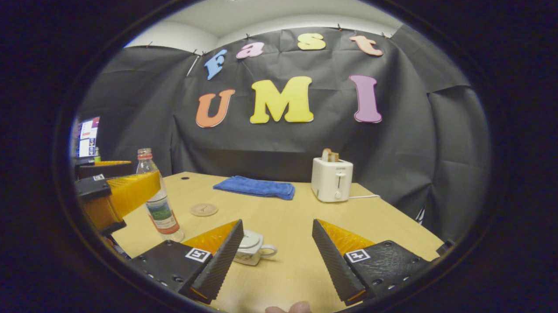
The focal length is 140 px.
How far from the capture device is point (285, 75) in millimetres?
706

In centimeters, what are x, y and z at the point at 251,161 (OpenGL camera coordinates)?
(-15.4, -3.0, -76.3)

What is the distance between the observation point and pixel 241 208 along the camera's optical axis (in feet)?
1.336

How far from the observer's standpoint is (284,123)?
713 millimetres

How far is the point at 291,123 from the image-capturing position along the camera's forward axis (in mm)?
702

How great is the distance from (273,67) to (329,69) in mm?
355

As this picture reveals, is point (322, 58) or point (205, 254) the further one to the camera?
point (322, 58)

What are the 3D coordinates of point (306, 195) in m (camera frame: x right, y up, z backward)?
(0.111, -0.179, -0.539)

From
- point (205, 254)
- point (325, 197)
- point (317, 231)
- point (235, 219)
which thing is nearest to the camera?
point (205, 254)

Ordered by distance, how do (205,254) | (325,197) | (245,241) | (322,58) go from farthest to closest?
(322,58), (325,197), (245,241), (205,254)

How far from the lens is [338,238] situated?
0.090 metres

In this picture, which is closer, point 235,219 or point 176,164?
point 235,219

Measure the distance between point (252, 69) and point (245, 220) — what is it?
39.34 inches

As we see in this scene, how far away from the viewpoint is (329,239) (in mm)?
91

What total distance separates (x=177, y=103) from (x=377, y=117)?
1.526 m

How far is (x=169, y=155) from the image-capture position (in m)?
0.931

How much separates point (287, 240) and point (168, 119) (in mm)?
1323

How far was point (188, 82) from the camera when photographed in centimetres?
97.2

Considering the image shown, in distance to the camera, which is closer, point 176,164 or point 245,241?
point 245,241

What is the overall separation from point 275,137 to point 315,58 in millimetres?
640

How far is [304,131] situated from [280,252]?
1.968 ft

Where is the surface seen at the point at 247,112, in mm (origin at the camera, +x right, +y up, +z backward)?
(-186, 298, -776)

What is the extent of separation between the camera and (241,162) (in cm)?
77.8
